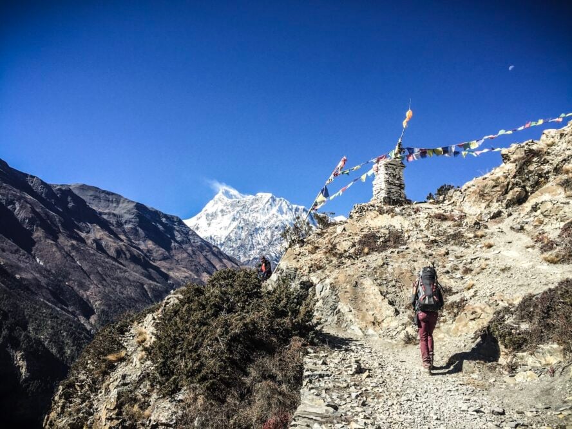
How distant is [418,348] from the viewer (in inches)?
383

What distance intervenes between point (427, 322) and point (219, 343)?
5142 millimetres

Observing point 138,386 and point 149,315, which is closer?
point 138,386

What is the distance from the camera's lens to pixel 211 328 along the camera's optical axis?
9070 mm

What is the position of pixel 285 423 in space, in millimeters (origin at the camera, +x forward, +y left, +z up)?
(6445, 6, -4077)

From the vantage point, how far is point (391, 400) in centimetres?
648

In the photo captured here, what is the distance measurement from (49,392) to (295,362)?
246 ft

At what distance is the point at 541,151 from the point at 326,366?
53.6ft

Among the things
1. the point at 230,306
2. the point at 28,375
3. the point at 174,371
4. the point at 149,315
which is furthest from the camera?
the point at 28,375

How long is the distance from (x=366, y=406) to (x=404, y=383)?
142cm

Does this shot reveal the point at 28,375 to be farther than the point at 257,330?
Yes

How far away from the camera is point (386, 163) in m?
20.5

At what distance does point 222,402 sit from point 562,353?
23.3 feet

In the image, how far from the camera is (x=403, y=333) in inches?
416

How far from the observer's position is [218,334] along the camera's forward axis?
8609mm

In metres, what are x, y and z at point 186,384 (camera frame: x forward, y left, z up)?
(7.96, 2.40, -4.10)

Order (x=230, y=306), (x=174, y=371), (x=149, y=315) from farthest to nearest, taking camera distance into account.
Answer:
(x=149, y=315) → (x=230, y=306) → (x=174, y=371)

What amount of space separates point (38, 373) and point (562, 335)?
268 feet

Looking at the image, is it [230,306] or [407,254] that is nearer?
[230,306]

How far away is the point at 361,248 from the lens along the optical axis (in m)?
16.6

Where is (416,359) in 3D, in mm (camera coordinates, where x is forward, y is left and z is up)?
(8891, -3509, -3890)

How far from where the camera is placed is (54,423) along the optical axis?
10.5 metres

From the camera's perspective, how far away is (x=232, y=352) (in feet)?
27.1
